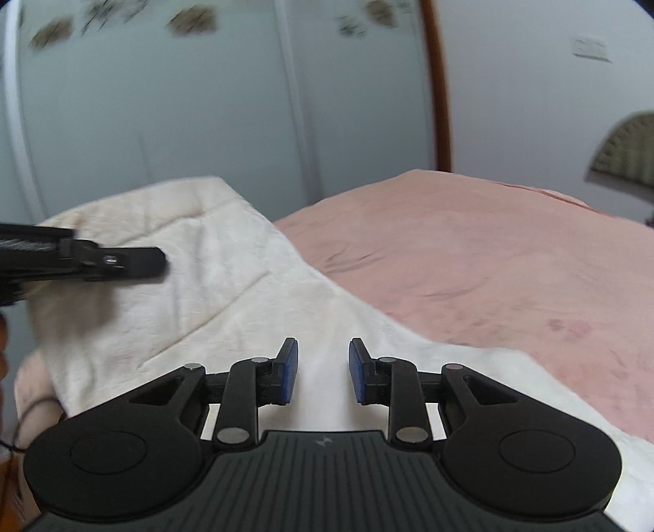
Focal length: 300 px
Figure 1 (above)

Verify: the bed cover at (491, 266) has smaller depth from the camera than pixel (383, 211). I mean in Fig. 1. Yes
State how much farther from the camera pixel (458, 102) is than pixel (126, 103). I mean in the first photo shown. 690 millimetres
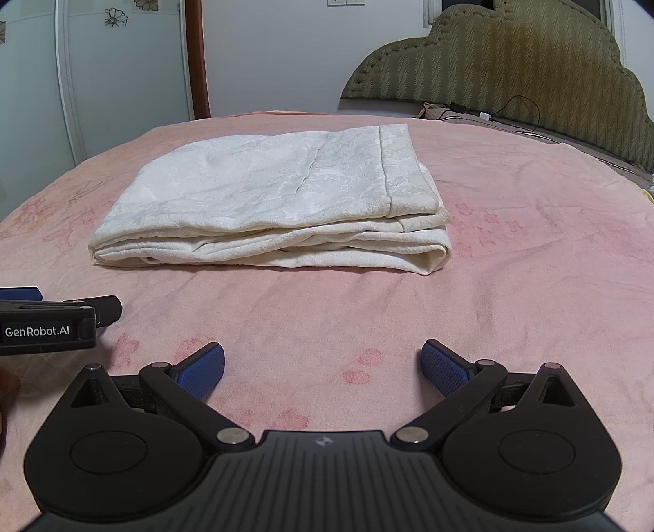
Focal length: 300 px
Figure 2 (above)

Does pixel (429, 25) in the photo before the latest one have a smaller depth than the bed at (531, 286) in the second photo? No
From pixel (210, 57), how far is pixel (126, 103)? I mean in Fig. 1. 270 millimetres
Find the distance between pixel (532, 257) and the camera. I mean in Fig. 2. 208 millimetres
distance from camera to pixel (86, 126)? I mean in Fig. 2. 733 millimetres
